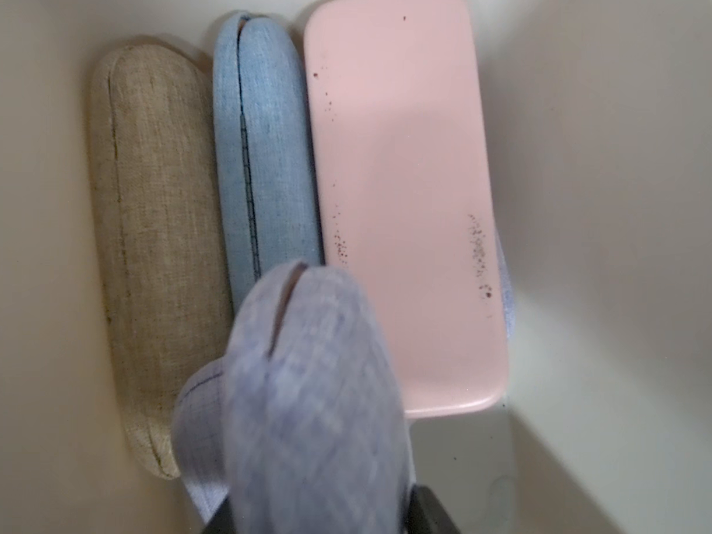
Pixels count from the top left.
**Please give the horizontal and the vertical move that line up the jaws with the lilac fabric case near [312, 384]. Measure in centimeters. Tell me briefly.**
Move the gripper 0.5 cm left and 3.8 cm up.

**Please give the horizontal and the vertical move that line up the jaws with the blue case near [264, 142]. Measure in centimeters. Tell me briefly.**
Move the gripper 2.8 cm left and 6.5 cm up.

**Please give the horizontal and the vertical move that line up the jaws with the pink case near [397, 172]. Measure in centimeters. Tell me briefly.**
Move the gripper 2.3 cm right and 5.4 cm up.

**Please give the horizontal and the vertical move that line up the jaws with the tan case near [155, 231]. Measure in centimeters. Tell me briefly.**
Move the gripper 6.4 cm left and 4.1 cm up.

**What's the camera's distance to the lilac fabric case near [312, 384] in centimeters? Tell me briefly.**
I'd estimate 7.5 cm.

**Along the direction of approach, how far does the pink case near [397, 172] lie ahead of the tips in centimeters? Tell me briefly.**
9.4 cm along the approach axis.

